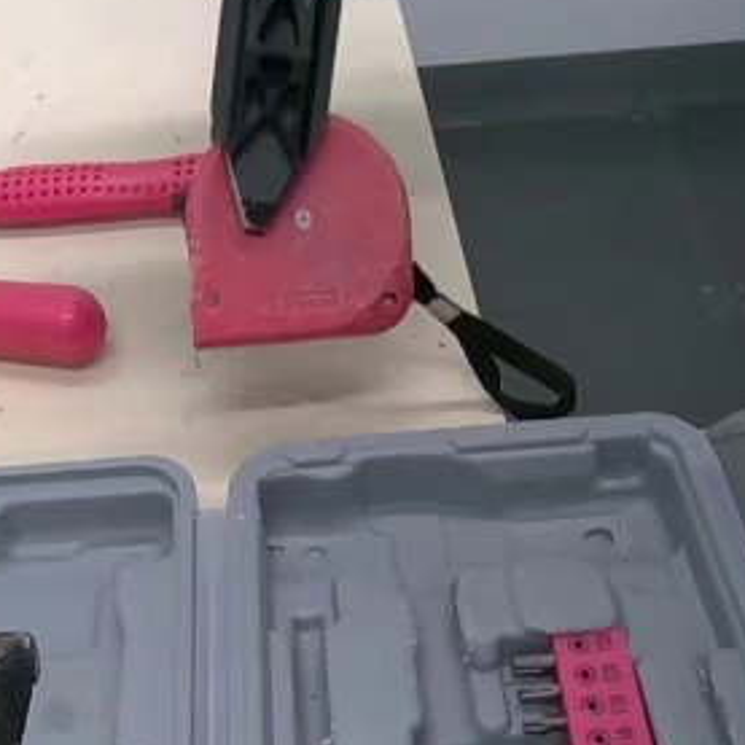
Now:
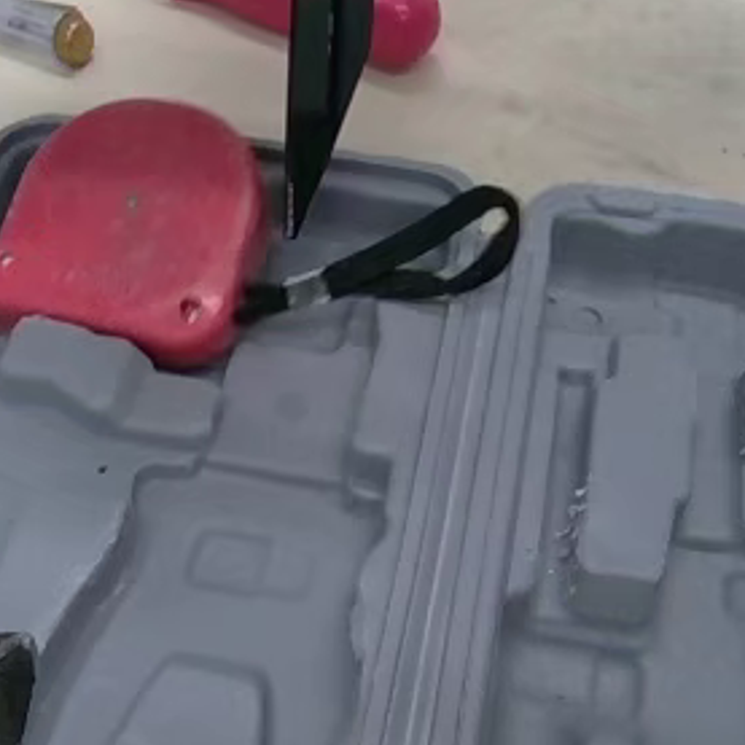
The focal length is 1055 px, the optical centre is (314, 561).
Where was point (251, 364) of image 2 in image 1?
hidden
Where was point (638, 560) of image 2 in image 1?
out of view
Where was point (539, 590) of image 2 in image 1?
out of view
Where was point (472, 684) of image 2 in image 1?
out of view
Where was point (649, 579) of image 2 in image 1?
out of view
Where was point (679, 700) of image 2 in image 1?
out of view
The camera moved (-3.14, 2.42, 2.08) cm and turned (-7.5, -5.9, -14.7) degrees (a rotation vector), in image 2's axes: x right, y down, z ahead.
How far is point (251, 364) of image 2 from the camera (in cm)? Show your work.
In image 1: hidden, so can't triangulate
Estimated depth ~ 23.1 cm
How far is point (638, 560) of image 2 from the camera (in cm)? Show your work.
In image 1: out of view, so can't triangulate
Estimated depth ~ 19.1 cm
